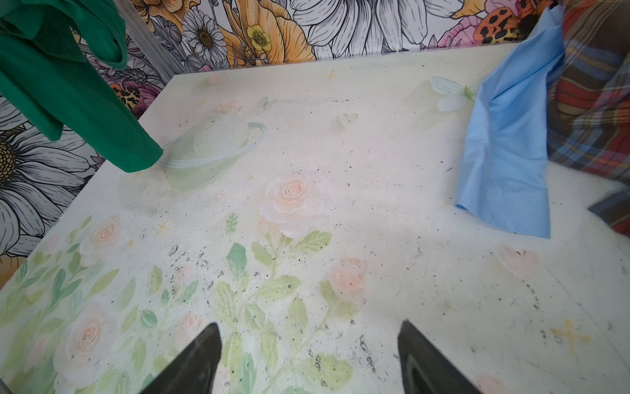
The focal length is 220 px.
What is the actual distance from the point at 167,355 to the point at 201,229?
16.6 cm

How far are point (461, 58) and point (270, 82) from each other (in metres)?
0.382

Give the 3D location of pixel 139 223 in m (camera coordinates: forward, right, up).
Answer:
(0.414, -0.318, -0.029)

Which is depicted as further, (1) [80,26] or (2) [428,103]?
(2) [428,103]

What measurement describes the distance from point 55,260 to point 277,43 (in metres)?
0.640

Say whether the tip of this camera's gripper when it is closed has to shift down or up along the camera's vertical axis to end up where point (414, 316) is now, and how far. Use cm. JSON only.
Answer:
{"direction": "down", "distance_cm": 5.8}

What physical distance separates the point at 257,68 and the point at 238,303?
1.727 ft

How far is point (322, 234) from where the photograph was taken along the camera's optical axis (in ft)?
0.998

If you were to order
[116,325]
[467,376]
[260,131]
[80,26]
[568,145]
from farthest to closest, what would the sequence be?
1. [260,131]
2. [116,325]
3. [80,26]
4. [568,145]
5. [467,376]

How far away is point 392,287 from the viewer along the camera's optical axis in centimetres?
25.1

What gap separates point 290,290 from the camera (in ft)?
0.920

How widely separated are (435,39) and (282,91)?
12.58 inches

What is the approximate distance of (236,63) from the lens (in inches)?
24.76

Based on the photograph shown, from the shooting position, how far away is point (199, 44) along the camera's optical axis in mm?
617

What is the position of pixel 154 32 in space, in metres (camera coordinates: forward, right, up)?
(0.628, -0.440, 0.466)

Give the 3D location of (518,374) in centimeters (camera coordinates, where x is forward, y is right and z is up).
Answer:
(19.3, 18.4, -13.7)

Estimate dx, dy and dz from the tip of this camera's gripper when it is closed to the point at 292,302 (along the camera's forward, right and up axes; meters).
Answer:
(0.179, -0.019, -0.060)

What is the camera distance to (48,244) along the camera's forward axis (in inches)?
18.18

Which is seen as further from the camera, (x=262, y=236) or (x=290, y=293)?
(x=262, y=236)

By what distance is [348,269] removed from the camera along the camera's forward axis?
0.895ft

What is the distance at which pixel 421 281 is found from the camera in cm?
24.6

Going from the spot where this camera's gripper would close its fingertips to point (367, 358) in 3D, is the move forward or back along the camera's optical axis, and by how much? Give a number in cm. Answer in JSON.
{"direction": "forward", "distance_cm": 13.3}

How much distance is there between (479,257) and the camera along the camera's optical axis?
24.2cm

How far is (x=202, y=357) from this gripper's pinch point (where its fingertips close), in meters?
0.040

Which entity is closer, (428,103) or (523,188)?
(523,188)

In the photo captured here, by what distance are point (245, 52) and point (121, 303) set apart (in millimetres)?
594

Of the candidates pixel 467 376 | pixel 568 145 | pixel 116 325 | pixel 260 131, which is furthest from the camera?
pixel 260 131
